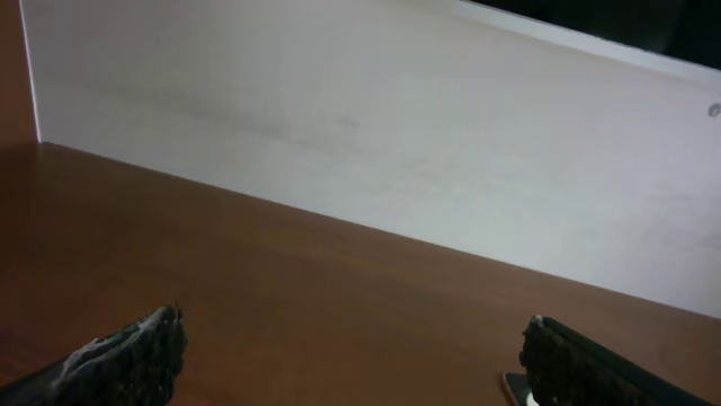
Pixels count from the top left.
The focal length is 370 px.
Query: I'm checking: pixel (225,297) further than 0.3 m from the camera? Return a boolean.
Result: True
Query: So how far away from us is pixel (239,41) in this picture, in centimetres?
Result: About 55.1 cm
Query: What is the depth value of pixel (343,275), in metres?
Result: About 0.494 m
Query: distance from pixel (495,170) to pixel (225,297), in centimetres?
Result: About 44.7 cm
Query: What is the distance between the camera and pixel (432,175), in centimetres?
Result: About 60.9 cm
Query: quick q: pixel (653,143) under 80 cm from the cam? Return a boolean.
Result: True
